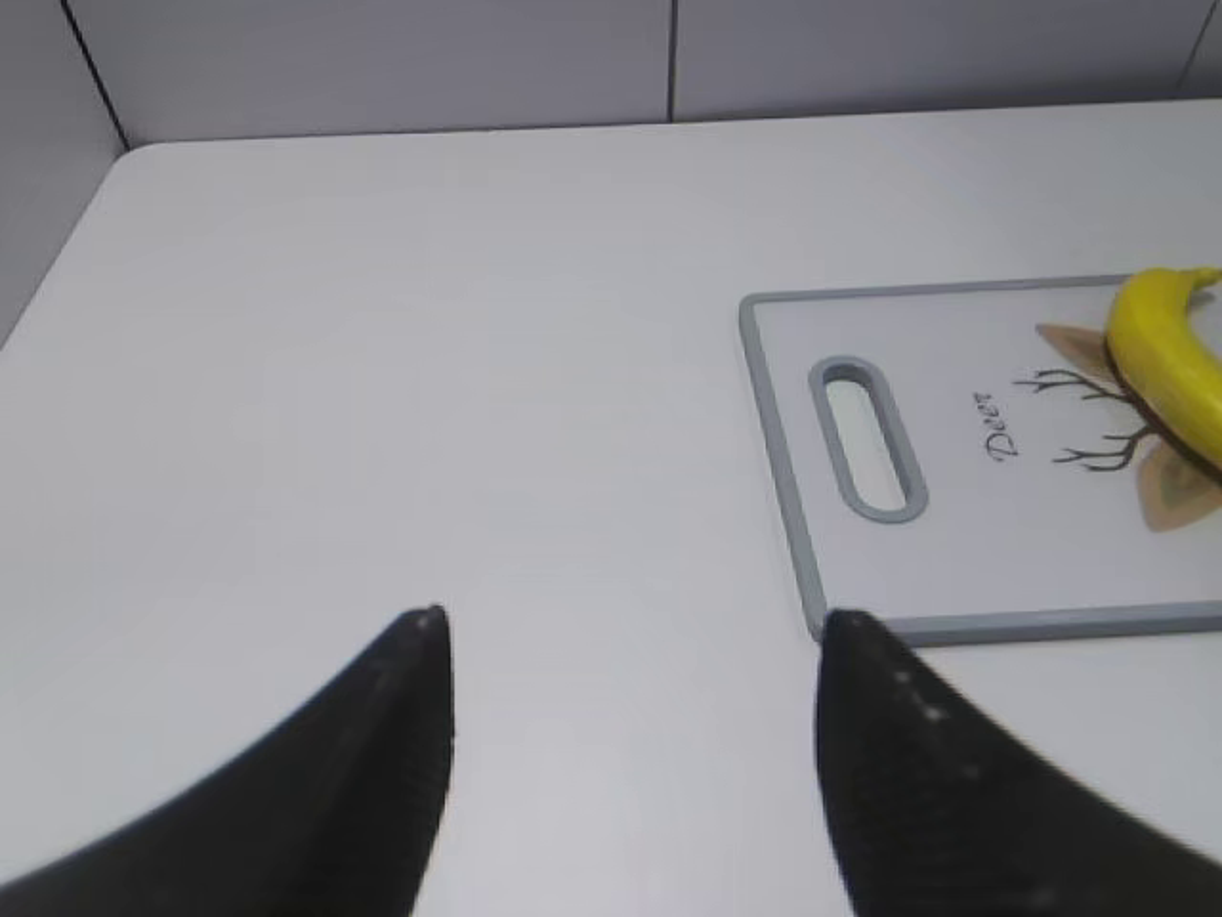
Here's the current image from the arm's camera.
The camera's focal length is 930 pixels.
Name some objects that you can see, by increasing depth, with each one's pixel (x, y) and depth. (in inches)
1. white cutting board: [1011, 541]; 16.5 in
2. yellow banana: [1154, 346]; 18.0 in

